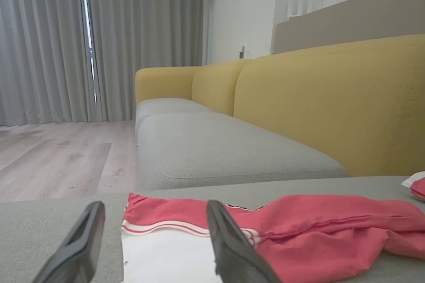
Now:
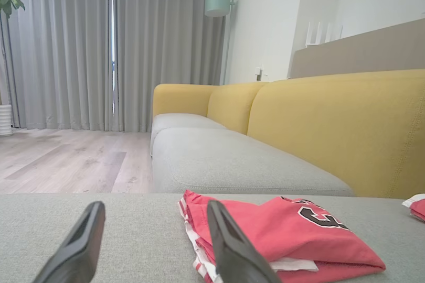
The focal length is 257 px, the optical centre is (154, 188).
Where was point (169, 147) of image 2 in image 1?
[153, 136]
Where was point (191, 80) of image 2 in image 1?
[172, 63]
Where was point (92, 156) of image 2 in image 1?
[76, 150]
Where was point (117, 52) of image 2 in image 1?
[94, 38]
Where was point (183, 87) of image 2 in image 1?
[165, 70]
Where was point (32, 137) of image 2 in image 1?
[13, 134]
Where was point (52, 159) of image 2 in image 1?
[35, 156]
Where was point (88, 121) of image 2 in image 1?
[70, 113]
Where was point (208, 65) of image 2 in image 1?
[189, 45]
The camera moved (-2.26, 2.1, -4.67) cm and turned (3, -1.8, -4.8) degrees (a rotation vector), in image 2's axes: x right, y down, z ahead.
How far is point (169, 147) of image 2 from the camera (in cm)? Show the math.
Match in image 1: (153, 136)
Lens distortion: small
With the camera's turn undone = (153, 136) rotated by (-3, 1.8, 4.8) degrees = (165, 150)
Disparity in x = 165 - 169 = -4 px, too small to triangulate
Estimated depth ~ 110.3 cm
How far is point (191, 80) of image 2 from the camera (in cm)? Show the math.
Match in image 1: (172, 63)
Lens distortion: small
With the camera's turn undone = (172, 63) rotated by (-3, 1.8, 4.8) degrees = (189, 81)
Disparity in x = 189 - 191 = -2 px, too small to triangulate
Estimated depth ~ 354.1 cm
